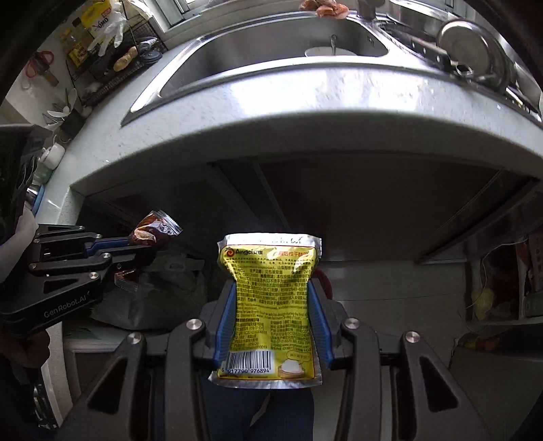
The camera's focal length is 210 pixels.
Operator: Depth reading at the surface at (337, 219)?
Robot: 41.3 cm, roughly.
Operator: Farther one, the surface at (262, 287) or the surface at (280, 82)?
Robot: the surface at (280, 82)
Operator: Say the depth of the surface at (380, 295).
Robot: About 74.8 cm.
Operator: what depth is the surface at (334, 154) at
Robot: 21.4 cm.
Operator: The surface at (296, 211) — depth?
Robot: Maybe 38.7 cm.
Operator: what is distance of the surface at (109, 270) to the camera
Robot: Somewhere near 10.6 cm.
